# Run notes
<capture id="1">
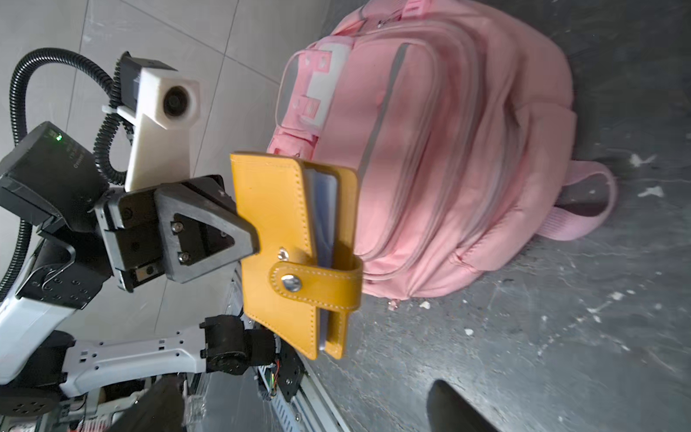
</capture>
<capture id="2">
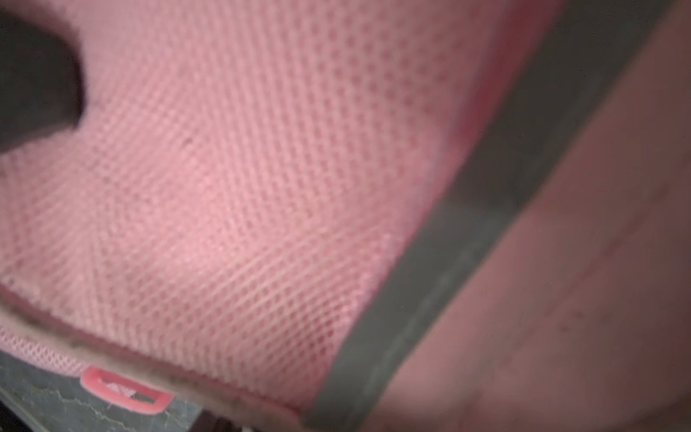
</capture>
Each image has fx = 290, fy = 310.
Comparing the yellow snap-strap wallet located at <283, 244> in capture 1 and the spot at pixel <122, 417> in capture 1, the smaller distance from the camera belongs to the spot at pixel <122, 417> in capture 1.
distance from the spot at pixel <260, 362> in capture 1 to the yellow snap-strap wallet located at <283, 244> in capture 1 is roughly 44.6 cm
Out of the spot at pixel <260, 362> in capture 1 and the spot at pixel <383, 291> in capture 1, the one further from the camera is the spot at pixel <260, 362> in capture 1.
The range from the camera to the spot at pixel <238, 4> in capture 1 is 64.2 cm.
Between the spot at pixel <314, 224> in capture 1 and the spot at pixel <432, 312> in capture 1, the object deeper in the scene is the spot at pixel <432, 312> in capture 1.
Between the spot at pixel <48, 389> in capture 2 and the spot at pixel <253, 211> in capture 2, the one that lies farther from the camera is the spot at pixel <48, 389> in capture 2.
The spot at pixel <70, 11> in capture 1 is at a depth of 48.2 cm.
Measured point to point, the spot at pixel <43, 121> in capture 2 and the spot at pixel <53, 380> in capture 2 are 25.2 cm apart.
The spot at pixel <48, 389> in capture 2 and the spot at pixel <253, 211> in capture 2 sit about 27.2 cm from each other.
